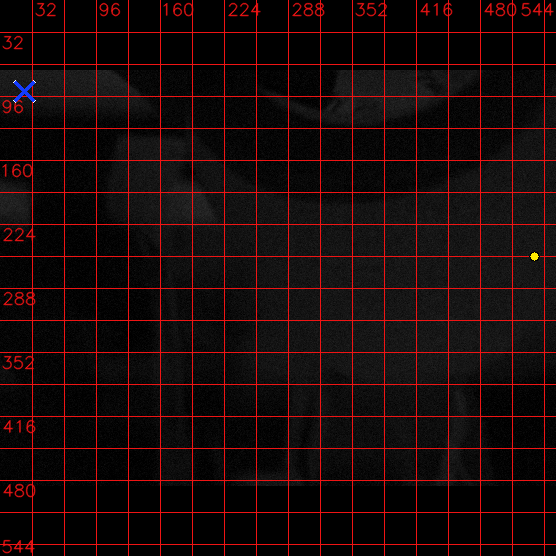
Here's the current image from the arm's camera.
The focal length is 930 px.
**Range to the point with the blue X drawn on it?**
about 61.5 cm

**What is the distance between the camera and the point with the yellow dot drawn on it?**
about 11.0 cm

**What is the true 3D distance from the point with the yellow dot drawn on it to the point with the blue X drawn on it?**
about 55.6 cm

